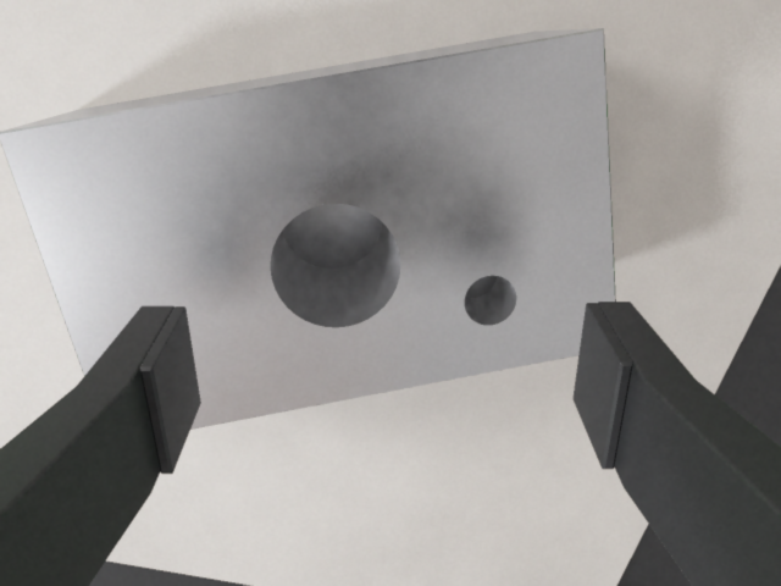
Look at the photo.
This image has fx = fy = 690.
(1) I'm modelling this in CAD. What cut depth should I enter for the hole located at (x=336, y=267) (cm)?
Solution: 5.1
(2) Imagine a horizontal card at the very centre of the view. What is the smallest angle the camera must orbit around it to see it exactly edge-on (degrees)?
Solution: 69
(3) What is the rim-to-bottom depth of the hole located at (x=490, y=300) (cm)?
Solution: 2.1
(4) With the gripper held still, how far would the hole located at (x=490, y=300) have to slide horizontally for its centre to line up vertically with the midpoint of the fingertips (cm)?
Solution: 3.2
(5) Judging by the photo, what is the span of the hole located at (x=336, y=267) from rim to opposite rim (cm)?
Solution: 3.3
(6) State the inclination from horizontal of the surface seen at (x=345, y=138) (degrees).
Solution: 0
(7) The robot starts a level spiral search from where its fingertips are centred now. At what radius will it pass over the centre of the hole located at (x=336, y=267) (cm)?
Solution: 1.1
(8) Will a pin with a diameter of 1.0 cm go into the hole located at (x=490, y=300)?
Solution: yep
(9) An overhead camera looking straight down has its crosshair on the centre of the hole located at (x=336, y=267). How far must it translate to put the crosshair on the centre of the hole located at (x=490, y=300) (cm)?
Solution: 4.2
